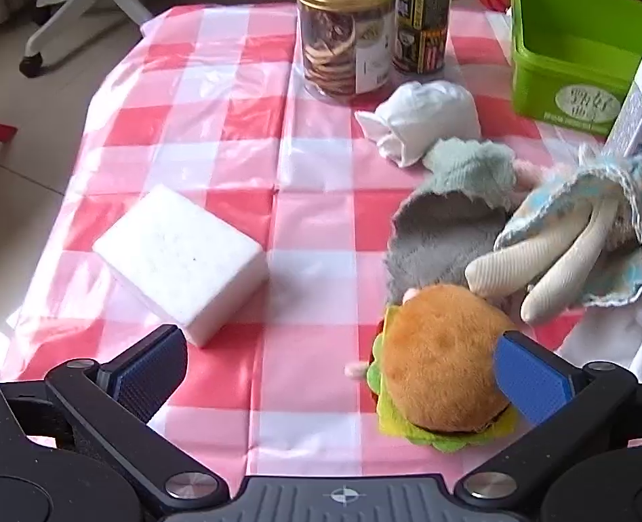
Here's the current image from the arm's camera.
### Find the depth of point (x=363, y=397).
27.5cm.

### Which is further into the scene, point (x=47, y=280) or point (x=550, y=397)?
Point (x=47, y=280).

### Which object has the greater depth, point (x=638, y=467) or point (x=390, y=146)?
Point (x=390, y=146).

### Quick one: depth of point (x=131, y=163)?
39.4cm.

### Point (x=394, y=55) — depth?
44.5cm.

